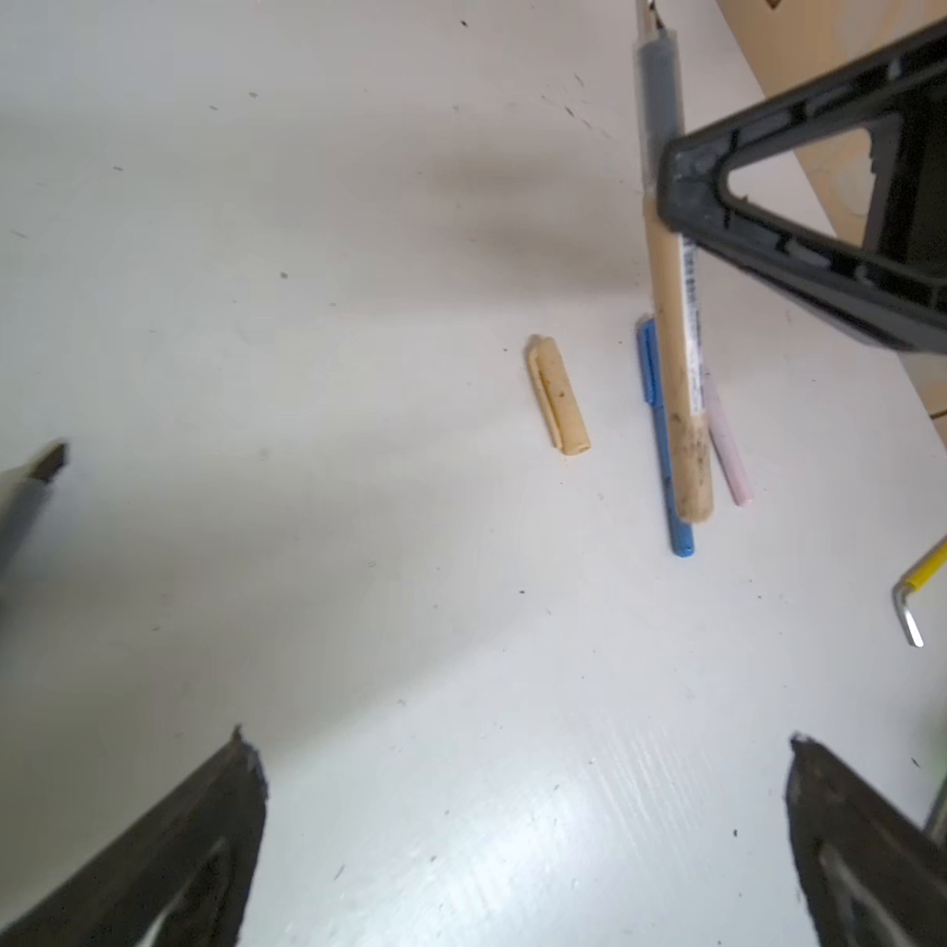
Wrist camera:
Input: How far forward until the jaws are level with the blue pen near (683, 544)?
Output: 17.3 centimetres.
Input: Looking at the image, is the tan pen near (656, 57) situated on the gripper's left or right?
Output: Right.
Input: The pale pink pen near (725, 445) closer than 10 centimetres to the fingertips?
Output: Nope.
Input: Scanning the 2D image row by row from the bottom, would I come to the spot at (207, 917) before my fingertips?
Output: Yep.
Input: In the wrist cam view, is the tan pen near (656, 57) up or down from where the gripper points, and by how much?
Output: Up by 11.2 centimetres.
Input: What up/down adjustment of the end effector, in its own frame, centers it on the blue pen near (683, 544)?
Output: Down by 7.0 centimetres.
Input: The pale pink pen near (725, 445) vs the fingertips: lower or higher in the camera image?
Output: Higher.
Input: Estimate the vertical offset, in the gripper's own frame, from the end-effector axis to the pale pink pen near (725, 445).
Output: Down by 4.6 centimetres.
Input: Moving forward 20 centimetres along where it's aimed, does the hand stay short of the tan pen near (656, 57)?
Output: Nope.
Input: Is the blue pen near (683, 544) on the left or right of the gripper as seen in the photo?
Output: Right.
